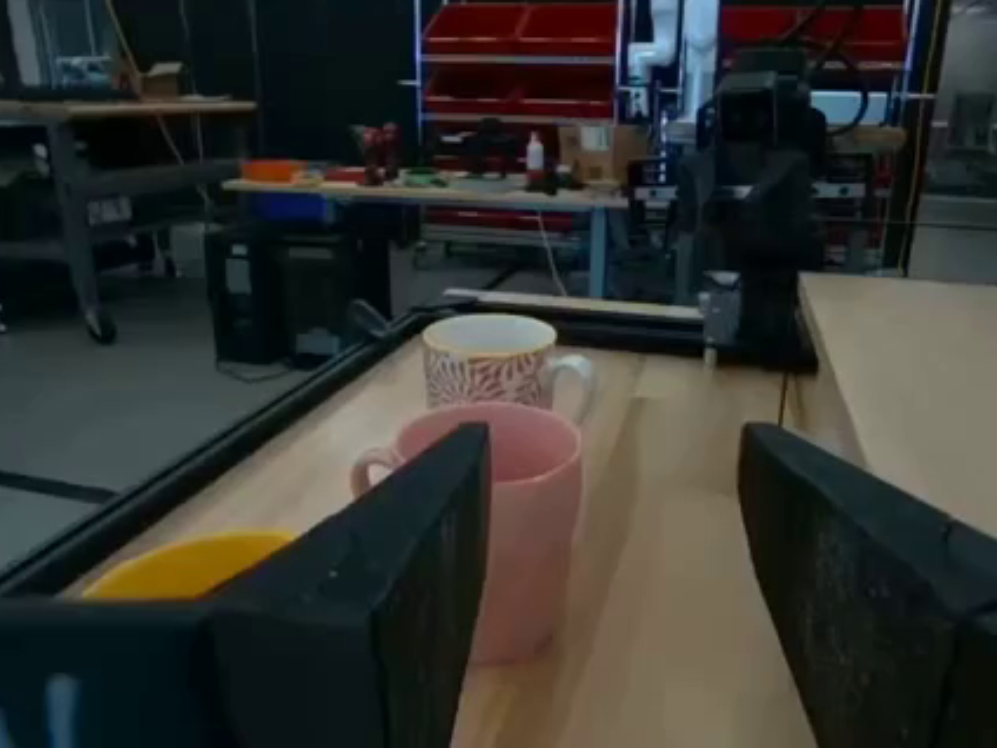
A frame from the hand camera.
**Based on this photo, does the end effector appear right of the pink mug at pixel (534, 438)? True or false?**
true

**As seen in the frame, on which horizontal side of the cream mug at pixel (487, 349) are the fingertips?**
right

